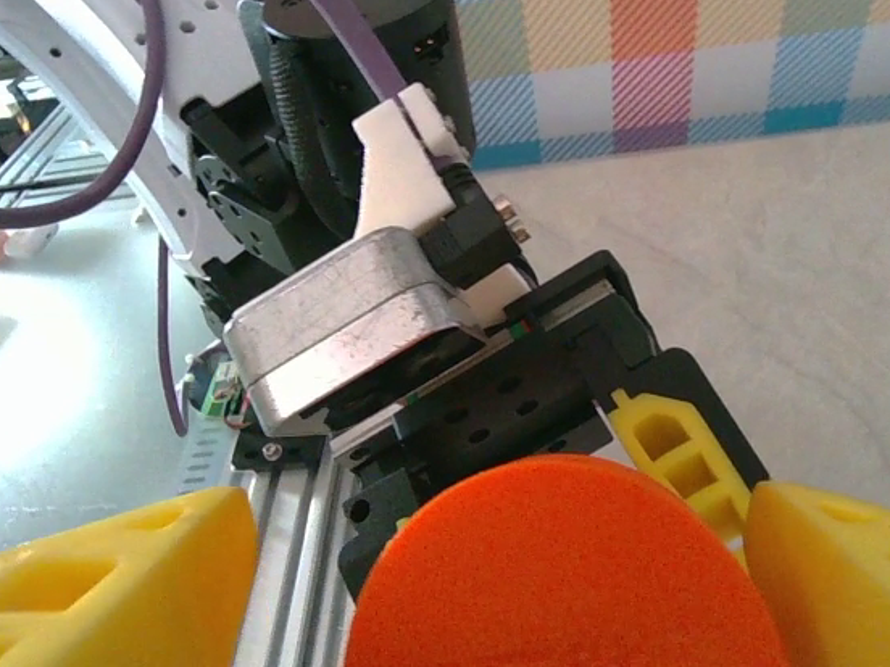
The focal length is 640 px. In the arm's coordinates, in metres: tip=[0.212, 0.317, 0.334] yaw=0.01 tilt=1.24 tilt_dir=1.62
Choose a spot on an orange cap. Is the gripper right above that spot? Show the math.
Orange cap: at (553, 558)
Spot straight below the gripper: (497, 521)
Gap right in the image ≈ 0.008 m
Gap up in the image ≈ -0.012 m
Image right, in the arm's axes = (cos(yaw), sin(yaw)) = (cos(0.01), sin(0.01)) = (1.000, 0.010)
Image up, in the arm's axes = (-sin(yaw), cos(yaw)) = (-0.010, 1.000)
Move = gap right × image right + gap up × image up = 0.008 × (1.000, 0.010) + (-0.012) × (-0.010, 1.000) = (0.008, -0.012) m
Target = tip + move = (0.212, 0.317) + (0.008, -0.012) = (0.220, 0.305) m
Distance to move = √(0.008² + (-0.012)²) = 0.014 m
Lined up (within 0.02 m)? 0.014 < 0.02, so yes
